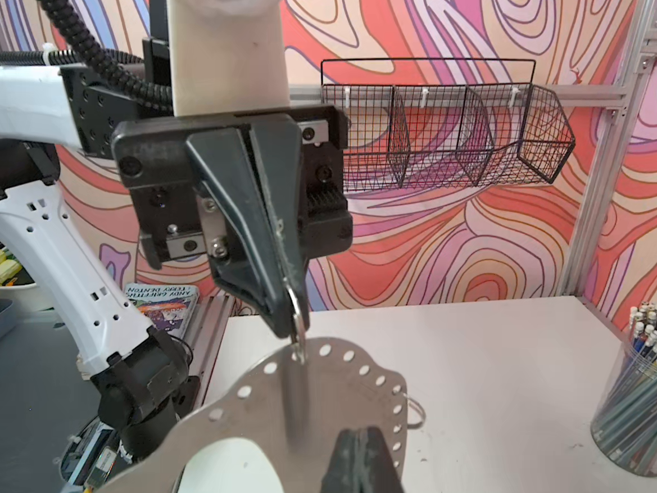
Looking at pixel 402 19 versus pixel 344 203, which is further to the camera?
pixel 402 19

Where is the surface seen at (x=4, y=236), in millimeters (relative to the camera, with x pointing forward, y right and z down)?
(402, -321, -10)

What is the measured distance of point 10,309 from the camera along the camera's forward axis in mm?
704

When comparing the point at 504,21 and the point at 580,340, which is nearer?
the point at 504,21

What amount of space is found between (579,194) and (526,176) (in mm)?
156

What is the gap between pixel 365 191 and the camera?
2.286 ft

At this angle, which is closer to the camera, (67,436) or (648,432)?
(648,432)

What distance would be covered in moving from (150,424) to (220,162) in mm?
416

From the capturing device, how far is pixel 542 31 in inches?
23.31

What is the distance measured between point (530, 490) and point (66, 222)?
1.961 ft

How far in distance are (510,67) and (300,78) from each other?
356mm

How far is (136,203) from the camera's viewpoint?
0.180 m

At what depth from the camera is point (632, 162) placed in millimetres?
643

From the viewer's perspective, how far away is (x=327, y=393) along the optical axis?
0.415ft

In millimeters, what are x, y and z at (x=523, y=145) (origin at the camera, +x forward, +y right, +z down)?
(648, 352, -170)

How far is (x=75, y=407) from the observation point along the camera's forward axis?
56.1cm

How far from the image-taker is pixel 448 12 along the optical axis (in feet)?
1.902

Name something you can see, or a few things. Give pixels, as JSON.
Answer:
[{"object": "flat grey hole-rimmed key ring", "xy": [244, 412]}]
